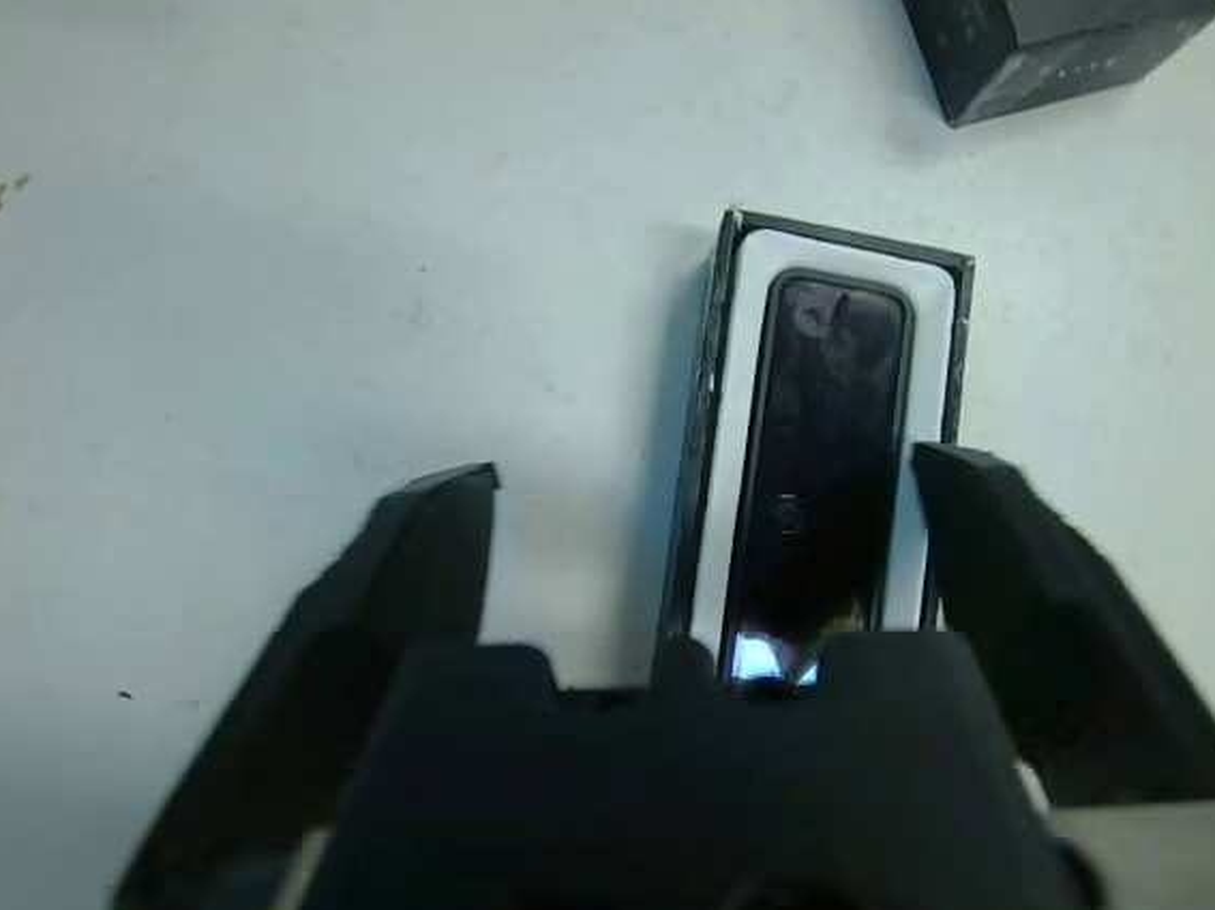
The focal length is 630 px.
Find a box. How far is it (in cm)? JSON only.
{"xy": [1025, 26], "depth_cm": 11.9}
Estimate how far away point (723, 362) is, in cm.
11.3
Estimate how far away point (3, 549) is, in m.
0.11
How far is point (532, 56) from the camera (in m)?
0.13
